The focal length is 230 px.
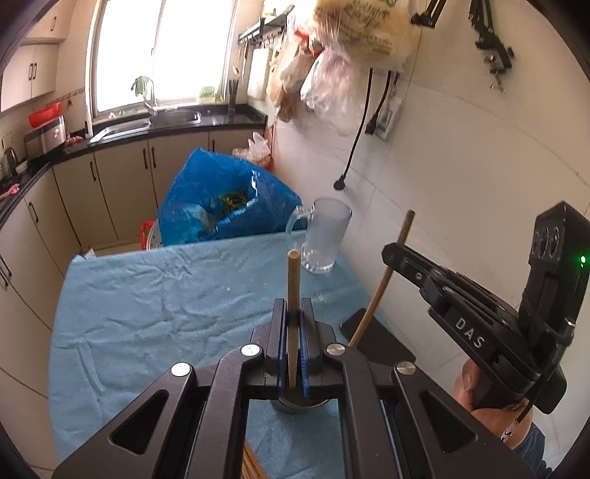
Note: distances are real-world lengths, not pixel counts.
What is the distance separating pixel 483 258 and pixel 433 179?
193 millimetres

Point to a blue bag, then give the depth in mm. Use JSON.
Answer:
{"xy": [225, 199], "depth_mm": 765}

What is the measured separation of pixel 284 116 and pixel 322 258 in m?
0.711

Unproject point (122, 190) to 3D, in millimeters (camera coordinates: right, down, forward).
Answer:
(-1063, -350, 1084)

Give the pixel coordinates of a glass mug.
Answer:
[325, 240]

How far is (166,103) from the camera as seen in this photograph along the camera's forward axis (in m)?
1.319

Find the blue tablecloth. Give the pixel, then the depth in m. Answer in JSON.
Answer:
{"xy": [147, 313], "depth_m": 0.347}

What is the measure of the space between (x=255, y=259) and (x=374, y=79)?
1.809 ft

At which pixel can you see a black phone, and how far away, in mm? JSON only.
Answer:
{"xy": [379, 346], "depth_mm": 376}

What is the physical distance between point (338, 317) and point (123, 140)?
1.362 metres

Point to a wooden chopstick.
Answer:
(294, 294)

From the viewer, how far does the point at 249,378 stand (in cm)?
6.9

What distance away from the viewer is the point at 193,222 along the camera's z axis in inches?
26.32

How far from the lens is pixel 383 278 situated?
178mm

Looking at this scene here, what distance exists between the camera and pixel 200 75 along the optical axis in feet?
4.207

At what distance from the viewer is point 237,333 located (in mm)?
365

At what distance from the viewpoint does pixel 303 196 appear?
0.942 m

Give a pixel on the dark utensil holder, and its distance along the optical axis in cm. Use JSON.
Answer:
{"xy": [298, 405], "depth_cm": 21.2}

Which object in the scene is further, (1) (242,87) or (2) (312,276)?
(1) (242,87)

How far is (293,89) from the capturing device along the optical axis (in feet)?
2.276

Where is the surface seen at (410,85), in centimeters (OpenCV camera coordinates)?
(26.6, -36.7, 36.5)

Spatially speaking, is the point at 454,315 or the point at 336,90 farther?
the point at 336,90

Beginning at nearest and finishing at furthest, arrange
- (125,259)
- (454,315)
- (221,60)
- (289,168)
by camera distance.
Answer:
(454,315), (125,259), (289,168), (221,60)
